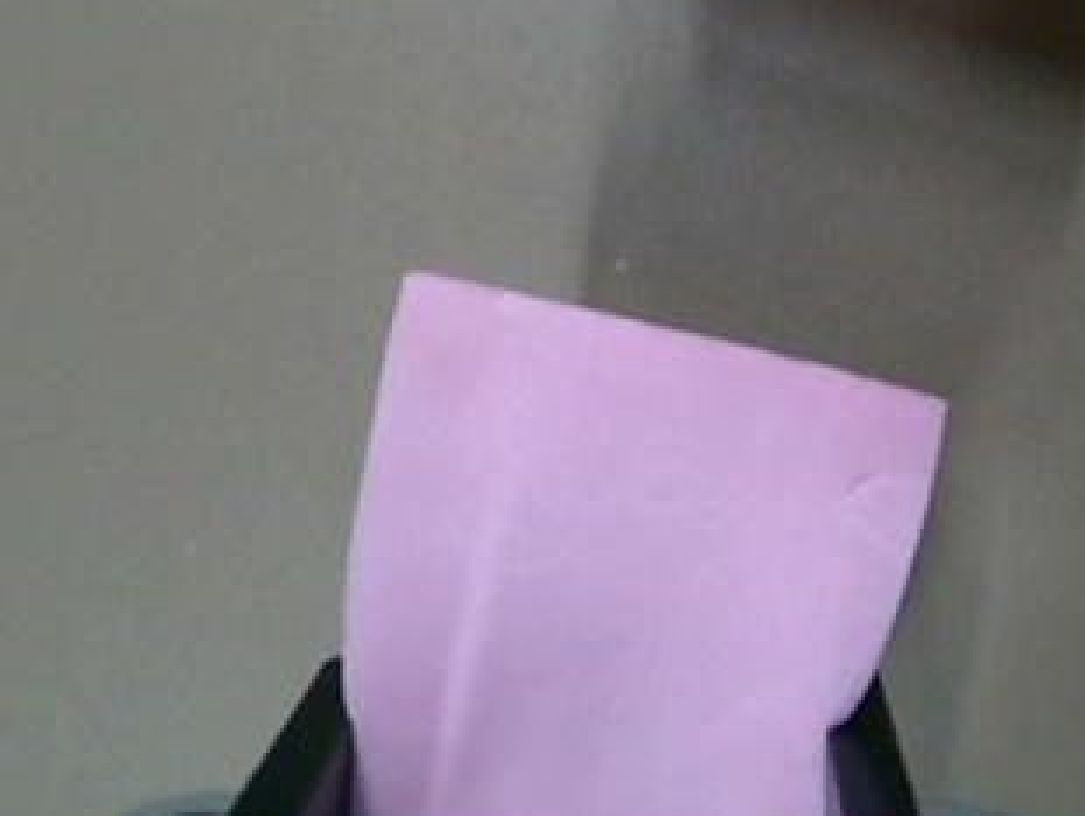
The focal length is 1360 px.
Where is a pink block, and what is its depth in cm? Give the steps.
Pixel: (638, 537)
Edges: (346, 588), (856, 696)
Size in pixels = √((856 - 346)² + (696 - 588)²) = 521 px
Physical size ≈ 5.5 cm
Distance from the camera = focal length × physical size / size in pixels = 1360 × 5.5 / 521 = 14.4 cm
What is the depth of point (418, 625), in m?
0.143
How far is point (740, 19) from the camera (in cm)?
22.8
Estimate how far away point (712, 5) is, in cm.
22.8
